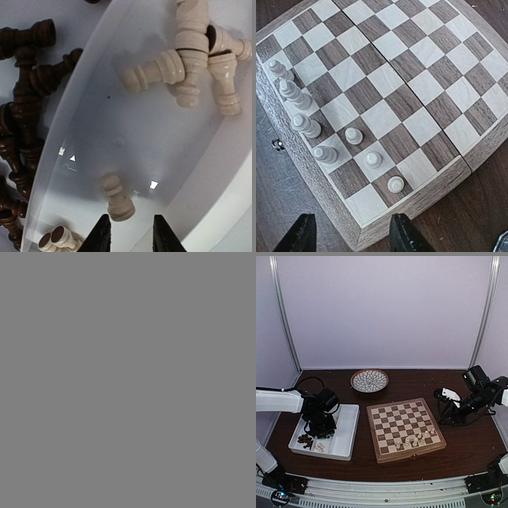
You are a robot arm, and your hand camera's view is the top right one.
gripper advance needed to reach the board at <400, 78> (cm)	16.2
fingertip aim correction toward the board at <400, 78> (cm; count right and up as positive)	5.1, 1.8
